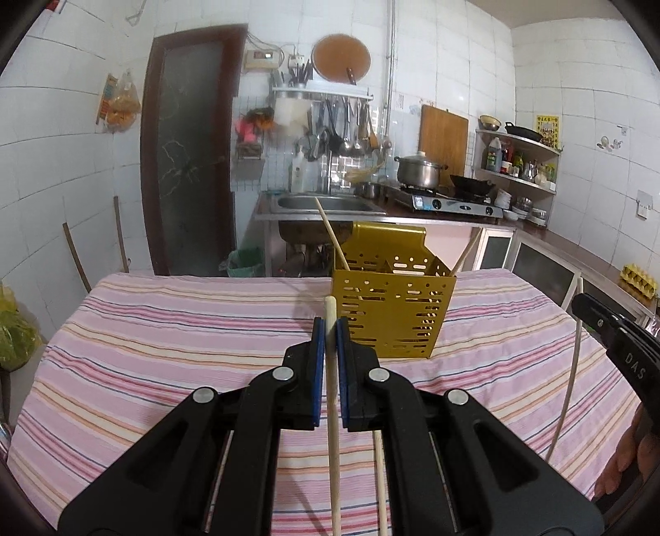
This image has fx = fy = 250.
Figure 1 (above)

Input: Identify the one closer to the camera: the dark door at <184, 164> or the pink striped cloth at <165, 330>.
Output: The pink striped cloth
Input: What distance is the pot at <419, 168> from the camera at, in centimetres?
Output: Approx. 123cm
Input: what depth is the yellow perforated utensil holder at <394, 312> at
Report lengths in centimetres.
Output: Approx. 30cm
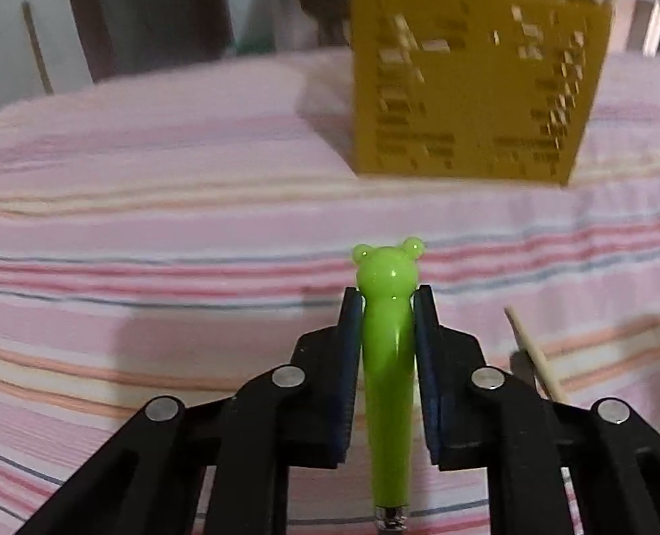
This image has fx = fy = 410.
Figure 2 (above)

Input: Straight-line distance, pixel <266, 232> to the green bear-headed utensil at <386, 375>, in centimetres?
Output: Approx. 15cm
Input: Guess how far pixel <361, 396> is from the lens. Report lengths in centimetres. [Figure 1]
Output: Approx. 7cm
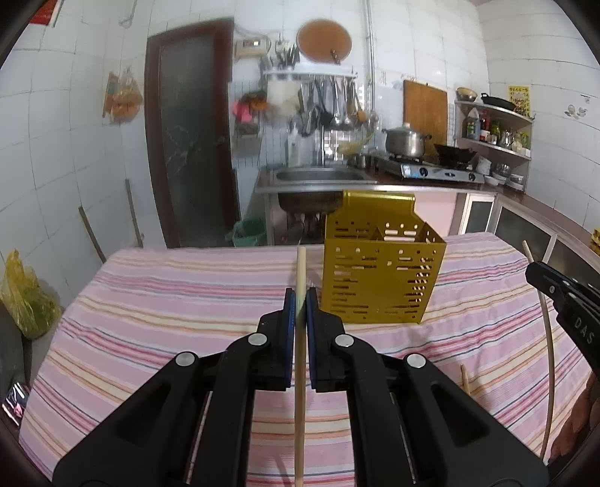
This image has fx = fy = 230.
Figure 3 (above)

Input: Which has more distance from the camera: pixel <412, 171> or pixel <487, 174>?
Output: Pixel <487, 174>
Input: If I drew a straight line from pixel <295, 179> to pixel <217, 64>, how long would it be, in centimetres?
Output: Approx. 101cm
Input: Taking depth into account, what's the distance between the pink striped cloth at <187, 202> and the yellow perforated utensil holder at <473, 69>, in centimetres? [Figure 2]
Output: Approx. 20cm
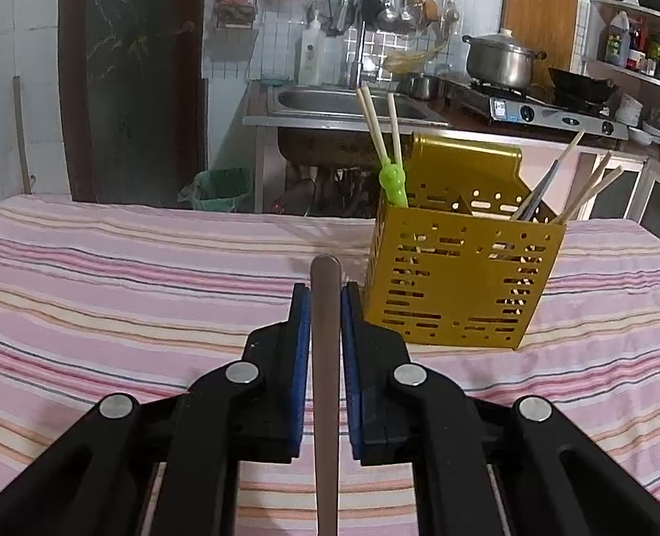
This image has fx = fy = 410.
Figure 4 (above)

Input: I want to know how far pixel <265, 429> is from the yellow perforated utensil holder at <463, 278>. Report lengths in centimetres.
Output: Approx. 28cm
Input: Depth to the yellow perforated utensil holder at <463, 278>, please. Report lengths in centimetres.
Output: Approx. 32cm
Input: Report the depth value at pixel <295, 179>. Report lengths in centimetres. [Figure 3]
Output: Approx. 111cm
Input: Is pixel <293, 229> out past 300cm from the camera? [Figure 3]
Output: No
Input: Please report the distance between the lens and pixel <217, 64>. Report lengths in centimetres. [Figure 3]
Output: Approx. 114cm
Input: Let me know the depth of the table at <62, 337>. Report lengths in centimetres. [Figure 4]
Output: Approx. 29cm
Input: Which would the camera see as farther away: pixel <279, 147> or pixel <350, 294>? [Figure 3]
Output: Pixel <279, 147>
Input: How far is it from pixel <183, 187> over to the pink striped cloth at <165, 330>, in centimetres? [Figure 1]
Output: Approx. 138cm
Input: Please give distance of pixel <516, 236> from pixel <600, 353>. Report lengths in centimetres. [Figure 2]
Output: Approx. 9cm
